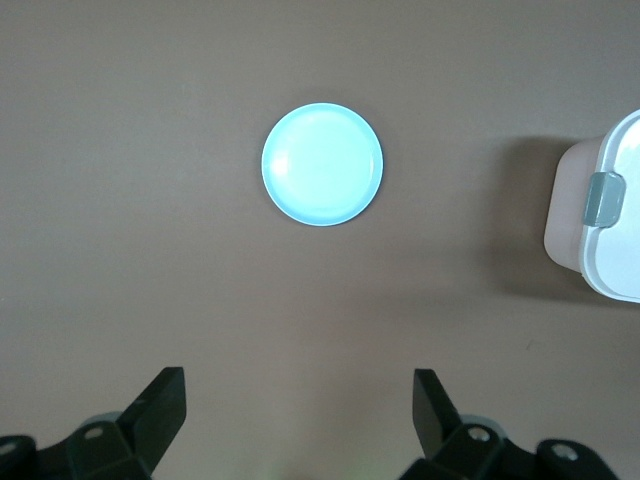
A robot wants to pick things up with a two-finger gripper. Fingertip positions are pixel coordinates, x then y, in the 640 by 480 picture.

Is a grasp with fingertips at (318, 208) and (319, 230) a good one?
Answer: Yes

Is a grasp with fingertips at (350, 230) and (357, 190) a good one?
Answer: No

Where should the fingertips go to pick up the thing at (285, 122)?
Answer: [[257, 172], [294, 168]]

